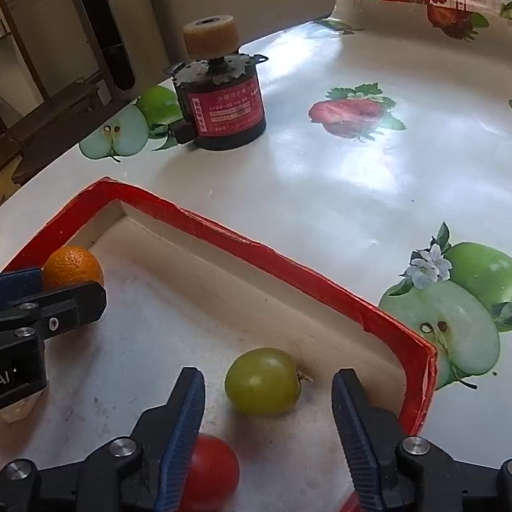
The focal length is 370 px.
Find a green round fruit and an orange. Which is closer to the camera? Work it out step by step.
Green round fruit: at (264, 381), depth ~ 12.6 cm
Orange: at (73, 267), depth ~ 15.5 cm
Depths: 12.6 < 15.5
Answer: green round fruit
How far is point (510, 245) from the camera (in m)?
0.165
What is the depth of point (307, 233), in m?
0.190
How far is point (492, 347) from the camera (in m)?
0.138
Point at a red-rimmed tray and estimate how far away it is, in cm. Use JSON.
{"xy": [256, 246], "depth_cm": 14.8}
